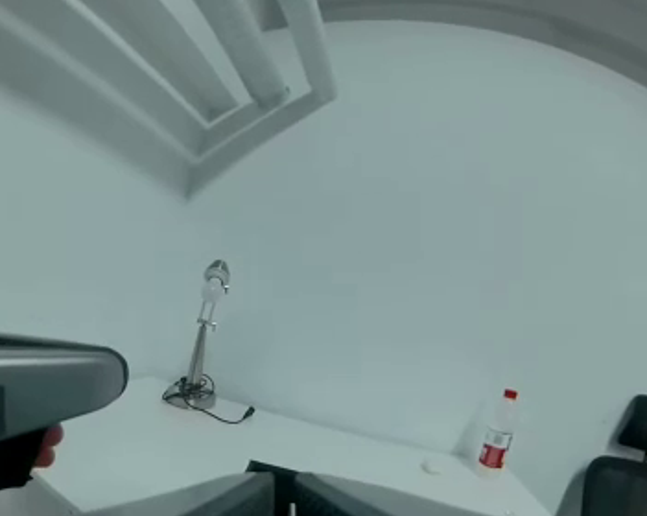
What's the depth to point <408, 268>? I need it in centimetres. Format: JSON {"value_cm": 82.6}
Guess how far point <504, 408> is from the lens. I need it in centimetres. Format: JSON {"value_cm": 57.3}
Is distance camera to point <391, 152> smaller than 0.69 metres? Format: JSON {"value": false}
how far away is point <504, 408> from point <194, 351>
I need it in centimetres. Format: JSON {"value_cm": 84.7}
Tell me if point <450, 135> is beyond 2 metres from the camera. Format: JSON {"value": false}
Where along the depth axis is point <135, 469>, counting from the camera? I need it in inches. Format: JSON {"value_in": 11.8}
